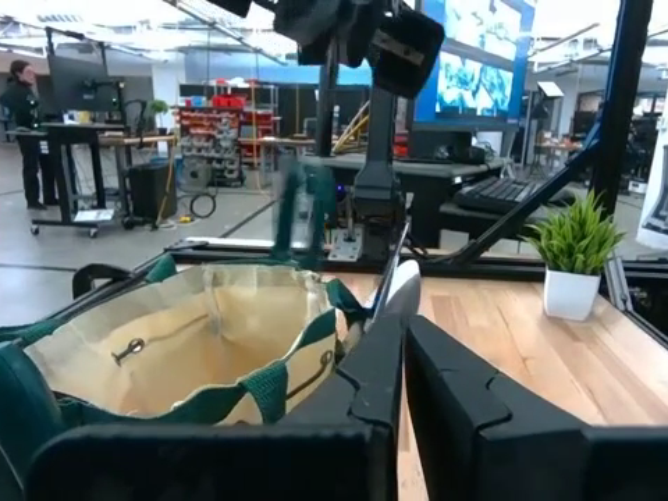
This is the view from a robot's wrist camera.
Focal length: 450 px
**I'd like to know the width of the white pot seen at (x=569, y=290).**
0.050m.

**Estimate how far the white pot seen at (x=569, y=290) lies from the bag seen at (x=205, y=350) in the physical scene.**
0.382m.

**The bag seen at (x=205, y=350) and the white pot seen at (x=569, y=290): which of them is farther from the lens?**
The white pot.

